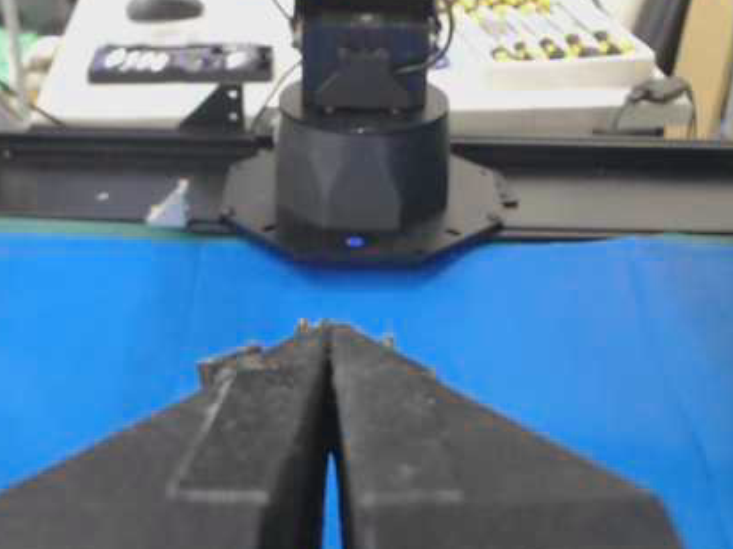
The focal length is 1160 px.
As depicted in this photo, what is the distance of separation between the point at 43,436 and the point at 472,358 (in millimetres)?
253

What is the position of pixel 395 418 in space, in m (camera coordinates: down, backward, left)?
(0.013, -0.100, -0.003)

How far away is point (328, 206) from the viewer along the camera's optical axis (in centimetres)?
78.6

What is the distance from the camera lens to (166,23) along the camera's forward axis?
1.334 metres

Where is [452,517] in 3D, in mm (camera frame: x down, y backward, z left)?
(16, -76, -6)

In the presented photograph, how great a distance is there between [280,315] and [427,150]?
0.514 ft

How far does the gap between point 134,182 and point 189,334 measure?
0.761 ft

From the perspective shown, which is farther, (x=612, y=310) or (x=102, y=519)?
(x=612, y=310)

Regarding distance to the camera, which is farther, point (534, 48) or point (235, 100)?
point (534, 48)

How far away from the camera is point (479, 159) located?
954mm

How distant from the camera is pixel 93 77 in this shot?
3.861ft

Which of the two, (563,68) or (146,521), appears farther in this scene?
(563,68)

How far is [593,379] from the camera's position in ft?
2.236

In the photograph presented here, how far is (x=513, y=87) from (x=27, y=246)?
0.528 meters

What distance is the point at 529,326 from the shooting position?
2.398ft

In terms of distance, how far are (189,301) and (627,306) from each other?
28.4 centimetres

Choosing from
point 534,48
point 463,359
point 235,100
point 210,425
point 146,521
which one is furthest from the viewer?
point 534,48

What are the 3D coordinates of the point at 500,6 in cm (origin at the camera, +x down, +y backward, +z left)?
(-30.3, -131.8, -15.1)

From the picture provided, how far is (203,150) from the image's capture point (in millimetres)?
934

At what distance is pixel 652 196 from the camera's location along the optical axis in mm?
908

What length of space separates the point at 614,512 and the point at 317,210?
2.360ft

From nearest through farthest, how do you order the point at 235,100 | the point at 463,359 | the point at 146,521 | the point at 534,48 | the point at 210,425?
1. the point at 146,521
2. the point at 210,425
3. the point at 463,359
4. the point at 235,100
5. the point at 534,48

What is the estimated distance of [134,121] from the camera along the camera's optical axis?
107.4 centimetres
